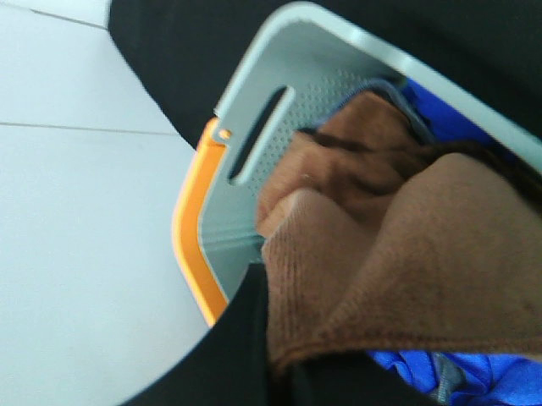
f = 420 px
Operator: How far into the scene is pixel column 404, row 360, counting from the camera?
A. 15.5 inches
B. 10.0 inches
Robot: A
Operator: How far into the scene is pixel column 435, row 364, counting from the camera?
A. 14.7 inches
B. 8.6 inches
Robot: A
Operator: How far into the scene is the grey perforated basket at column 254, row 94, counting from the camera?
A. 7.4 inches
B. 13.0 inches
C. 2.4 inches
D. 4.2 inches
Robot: B
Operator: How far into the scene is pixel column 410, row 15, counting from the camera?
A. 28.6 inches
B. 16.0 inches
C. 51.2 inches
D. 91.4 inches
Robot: B
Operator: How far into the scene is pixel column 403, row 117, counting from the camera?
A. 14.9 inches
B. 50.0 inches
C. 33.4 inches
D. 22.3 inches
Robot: A
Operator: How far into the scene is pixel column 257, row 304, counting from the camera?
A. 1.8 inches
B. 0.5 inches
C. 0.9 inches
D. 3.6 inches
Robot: D
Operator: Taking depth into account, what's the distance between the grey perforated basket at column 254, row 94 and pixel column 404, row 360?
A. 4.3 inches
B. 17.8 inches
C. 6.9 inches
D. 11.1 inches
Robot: D
